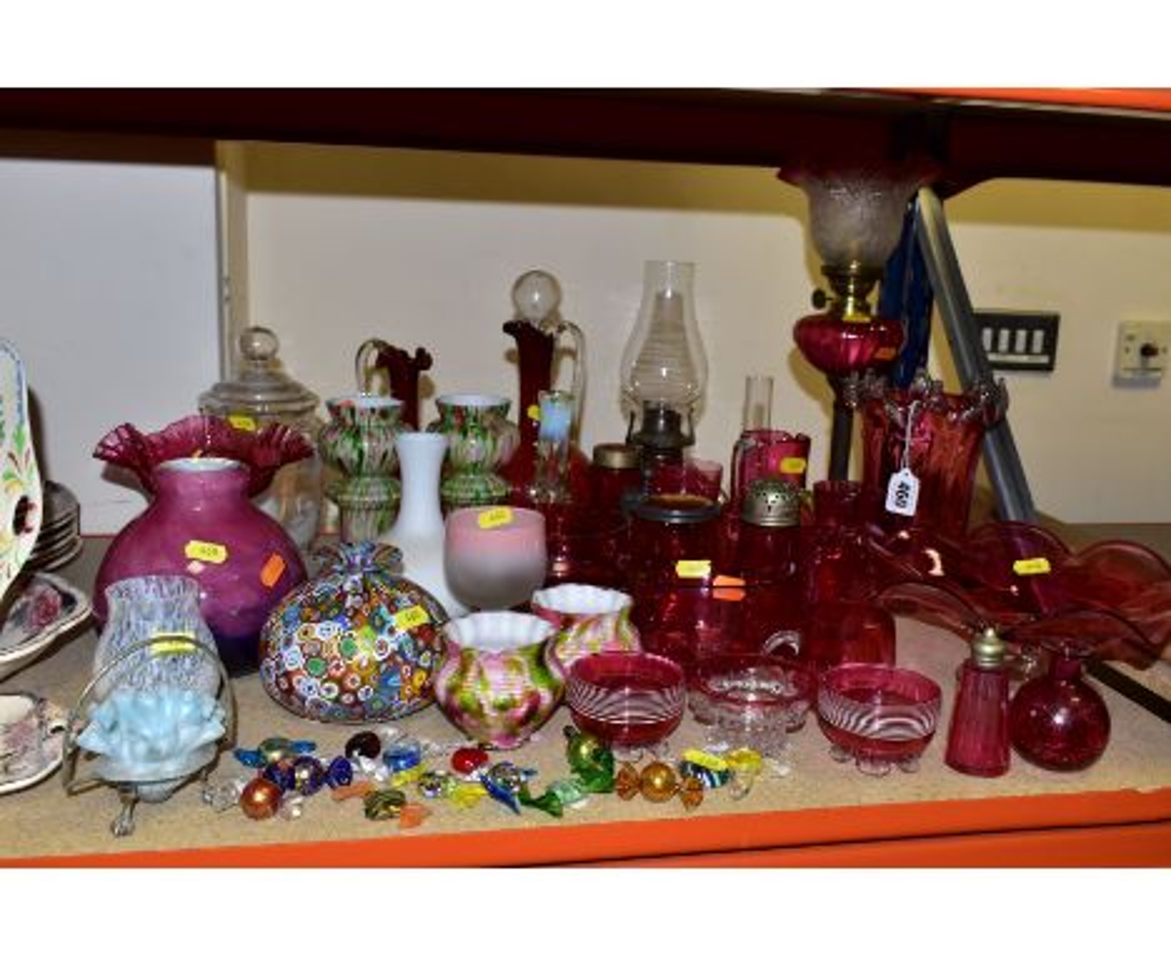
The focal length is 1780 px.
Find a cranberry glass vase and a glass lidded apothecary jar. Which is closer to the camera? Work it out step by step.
Cranberry glass vase: at (208, 551), depth ≈ 184.7 cm
Glass lidded apothecary jar: at (266, 409), depth ≈ 224.8 cm
Comparison: 184.7 < 224.8
Closer: cranberry glass vase
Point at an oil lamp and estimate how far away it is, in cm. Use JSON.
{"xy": [851, 276], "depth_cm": 223.8}
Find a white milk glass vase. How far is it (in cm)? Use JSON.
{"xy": [421, 516], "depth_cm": 198.7}
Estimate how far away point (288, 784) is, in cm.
168.4
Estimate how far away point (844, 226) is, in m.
2.223
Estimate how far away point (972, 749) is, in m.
1.765
